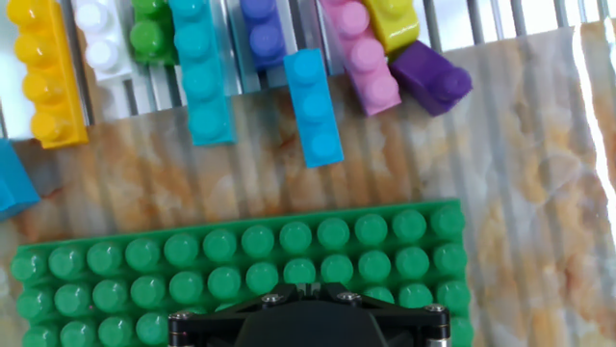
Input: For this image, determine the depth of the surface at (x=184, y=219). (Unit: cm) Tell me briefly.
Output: In camera coordinates, the surface at (x=184, y=219) has a depth of 40 cm.
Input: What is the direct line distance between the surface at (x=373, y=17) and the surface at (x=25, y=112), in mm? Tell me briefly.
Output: Between the surface at (x=373, y=17) and the surface at (x=25, y=112), the distance is 321 mm.
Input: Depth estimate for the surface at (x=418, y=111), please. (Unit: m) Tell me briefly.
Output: From the lens, the surface at (x=418, y=111) is about 0.40 m away.
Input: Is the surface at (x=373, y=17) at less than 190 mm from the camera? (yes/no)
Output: no
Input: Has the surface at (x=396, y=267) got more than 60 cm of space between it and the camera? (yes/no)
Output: no
